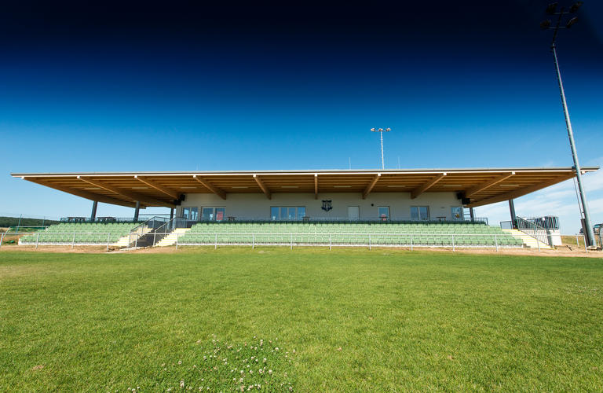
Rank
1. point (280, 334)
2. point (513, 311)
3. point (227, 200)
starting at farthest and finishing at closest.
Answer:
point (227, 200)
point (513, 311)
point (280, 334)

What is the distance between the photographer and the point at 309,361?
2365 mm

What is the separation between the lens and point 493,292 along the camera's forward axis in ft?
15.8

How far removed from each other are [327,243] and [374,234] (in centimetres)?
339

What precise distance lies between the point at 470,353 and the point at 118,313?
466 centimetres

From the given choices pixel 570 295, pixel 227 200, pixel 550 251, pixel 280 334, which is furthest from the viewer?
pixel 227 200

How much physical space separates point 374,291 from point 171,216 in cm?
2902

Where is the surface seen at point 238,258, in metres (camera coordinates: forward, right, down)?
(11.15, -2.92, 2.84)

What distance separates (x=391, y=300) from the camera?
4.33m

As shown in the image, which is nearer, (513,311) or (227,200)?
(513,311)

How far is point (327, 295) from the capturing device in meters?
4.67

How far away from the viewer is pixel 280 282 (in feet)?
19.3

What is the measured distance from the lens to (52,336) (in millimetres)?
2857

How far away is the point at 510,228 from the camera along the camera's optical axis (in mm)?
22547

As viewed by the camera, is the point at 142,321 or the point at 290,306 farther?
the point at 290,306

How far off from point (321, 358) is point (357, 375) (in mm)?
411

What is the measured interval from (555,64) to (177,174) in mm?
28823

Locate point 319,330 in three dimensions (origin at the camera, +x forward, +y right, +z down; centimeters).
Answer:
(308, 23, 171)

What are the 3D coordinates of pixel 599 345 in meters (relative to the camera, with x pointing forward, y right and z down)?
(2.67, 3.30, 1.65)

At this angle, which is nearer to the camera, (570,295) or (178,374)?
(178,374)

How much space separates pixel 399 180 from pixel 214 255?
1630 centimetres

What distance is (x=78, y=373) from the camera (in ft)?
6.98

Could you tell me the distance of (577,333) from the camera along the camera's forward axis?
2.93 meters
